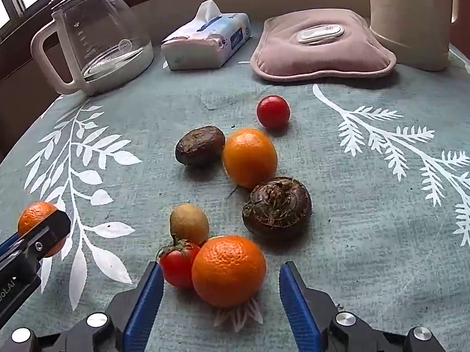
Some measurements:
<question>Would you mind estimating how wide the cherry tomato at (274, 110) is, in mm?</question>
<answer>29 mm</answer>
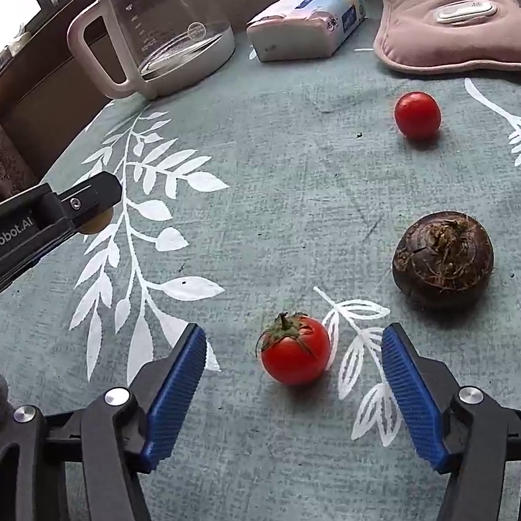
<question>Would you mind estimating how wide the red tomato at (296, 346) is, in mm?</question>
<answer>25 mm</answer>
